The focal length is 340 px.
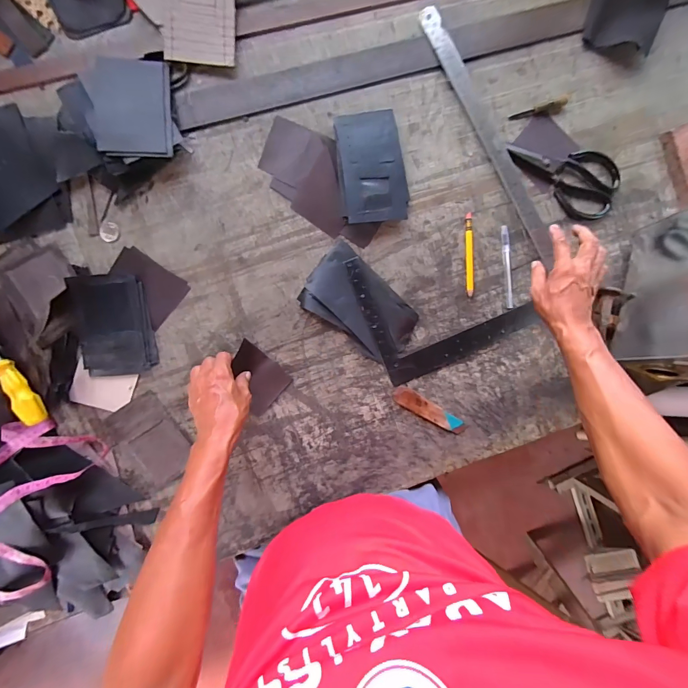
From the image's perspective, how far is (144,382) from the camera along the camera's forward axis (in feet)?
1.628

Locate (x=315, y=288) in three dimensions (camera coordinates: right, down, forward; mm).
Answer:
(-42, -82, 510)

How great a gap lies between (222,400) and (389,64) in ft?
1.754

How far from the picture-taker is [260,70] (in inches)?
19.09

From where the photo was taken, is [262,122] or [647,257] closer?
[262,122]

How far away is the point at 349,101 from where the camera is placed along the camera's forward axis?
0.506m

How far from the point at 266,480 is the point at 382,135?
0.541 meters

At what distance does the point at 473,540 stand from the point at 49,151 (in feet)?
6.421

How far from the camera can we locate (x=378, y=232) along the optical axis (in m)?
0.523

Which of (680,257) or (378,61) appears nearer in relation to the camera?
(378,61)

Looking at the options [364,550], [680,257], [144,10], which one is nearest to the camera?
[364,550]

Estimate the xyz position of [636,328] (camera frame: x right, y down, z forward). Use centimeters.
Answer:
(47.8, -2.6, 56.3)

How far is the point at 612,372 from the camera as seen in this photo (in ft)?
1.348

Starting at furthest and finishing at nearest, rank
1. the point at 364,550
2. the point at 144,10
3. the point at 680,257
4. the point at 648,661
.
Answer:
the point at 680,257, the point at 144,10, the point at 364,550, the point at 648,661

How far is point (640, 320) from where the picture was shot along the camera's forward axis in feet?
1.831

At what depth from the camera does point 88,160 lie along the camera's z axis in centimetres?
45.8

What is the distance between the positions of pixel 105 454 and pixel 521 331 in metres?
0.663

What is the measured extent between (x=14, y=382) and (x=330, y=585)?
1.621 ft

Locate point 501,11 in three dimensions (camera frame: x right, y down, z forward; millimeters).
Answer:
(236, -498, 516)

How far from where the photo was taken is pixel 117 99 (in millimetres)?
443

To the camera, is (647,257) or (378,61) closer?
(378,61)

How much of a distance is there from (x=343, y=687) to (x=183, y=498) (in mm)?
231

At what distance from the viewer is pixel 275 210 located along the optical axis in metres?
0.502
